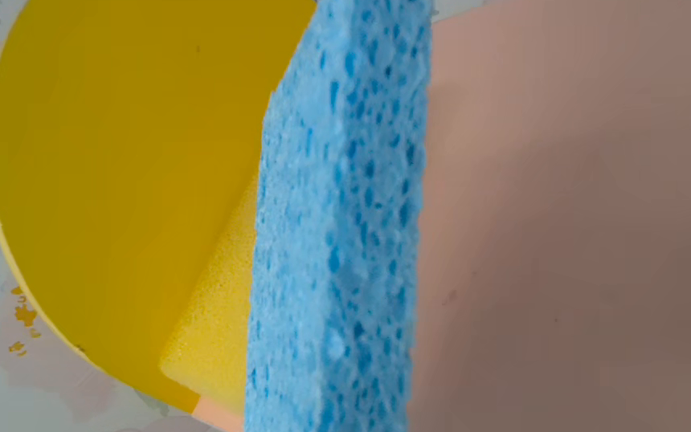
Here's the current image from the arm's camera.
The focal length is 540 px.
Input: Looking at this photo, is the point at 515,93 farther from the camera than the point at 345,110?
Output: Yep.
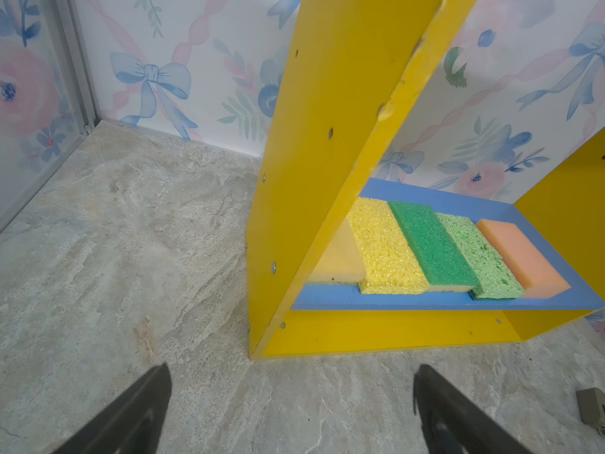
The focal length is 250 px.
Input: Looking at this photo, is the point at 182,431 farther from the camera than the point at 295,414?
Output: Nope.
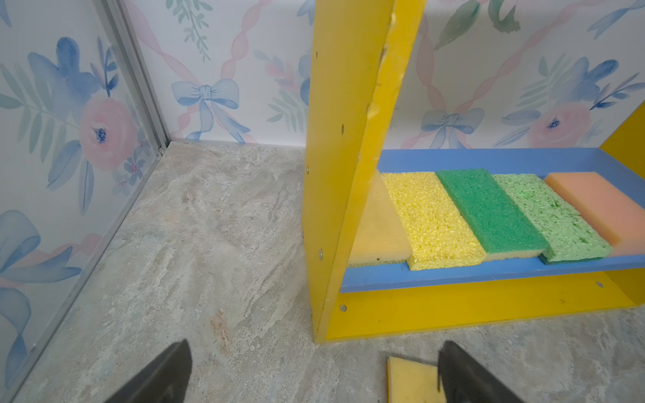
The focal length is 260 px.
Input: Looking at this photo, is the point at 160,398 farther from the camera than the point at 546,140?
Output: Nope.
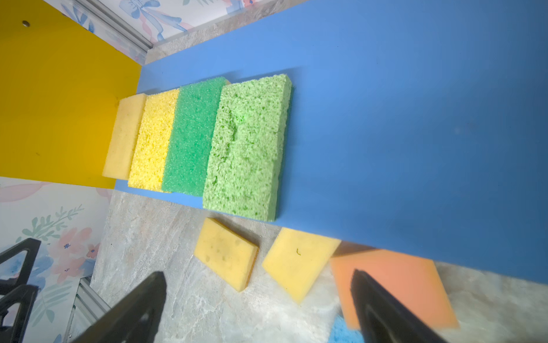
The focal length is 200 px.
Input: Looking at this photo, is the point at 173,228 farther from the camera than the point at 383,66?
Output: Yep.
